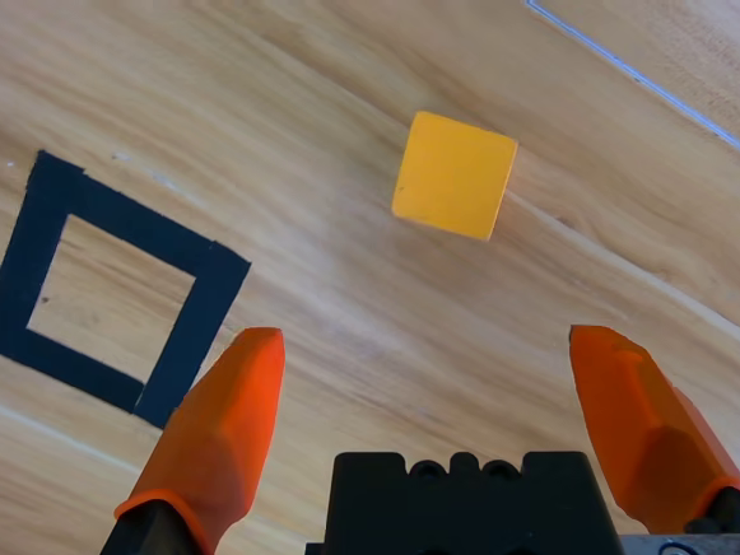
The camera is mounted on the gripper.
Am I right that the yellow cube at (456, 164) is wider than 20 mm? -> yes
